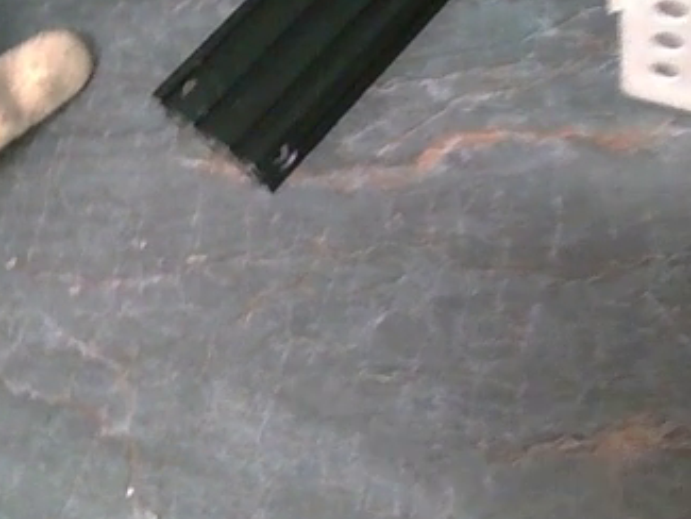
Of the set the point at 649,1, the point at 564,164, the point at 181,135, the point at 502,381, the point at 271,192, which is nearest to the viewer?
the point at 649,1

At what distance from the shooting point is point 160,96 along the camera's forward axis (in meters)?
0.302

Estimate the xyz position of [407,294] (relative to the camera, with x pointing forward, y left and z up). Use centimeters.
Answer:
(26.9, -2.0, -1.1)

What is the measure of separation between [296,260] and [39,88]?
138 millimetres

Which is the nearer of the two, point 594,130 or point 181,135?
point 594,130

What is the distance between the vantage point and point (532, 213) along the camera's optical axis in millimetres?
270

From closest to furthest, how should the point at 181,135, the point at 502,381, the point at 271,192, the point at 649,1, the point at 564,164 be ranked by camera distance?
the point at 649,1 < the point at 502,381 < the point at 564,164 < the point at 271,192 < the point at 181,135

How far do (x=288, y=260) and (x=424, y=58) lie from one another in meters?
0.093

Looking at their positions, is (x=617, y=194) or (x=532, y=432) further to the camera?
(x=617, y=194)

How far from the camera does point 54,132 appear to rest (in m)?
0.333

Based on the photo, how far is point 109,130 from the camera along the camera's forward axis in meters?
0.326

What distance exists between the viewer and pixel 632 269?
256 mm

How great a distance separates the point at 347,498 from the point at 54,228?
6.00 inches

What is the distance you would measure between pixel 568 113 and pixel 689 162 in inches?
1.65

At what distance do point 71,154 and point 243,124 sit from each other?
8.3 cm

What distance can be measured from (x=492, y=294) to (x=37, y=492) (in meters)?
0.159

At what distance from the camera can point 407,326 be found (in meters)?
0.265

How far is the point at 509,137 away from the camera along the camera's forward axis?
28.4cm

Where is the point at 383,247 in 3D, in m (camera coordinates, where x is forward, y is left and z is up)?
(0.277, -0.013, 0.004)

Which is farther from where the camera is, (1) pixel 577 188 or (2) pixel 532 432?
(1) pixel 577 188

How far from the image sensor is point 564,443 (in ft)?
0.788

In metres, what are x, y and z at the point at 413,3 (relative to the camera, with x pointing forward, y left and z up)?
(0.299, -0.025, 0.095)

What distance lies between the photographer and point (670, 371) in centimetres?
24.1
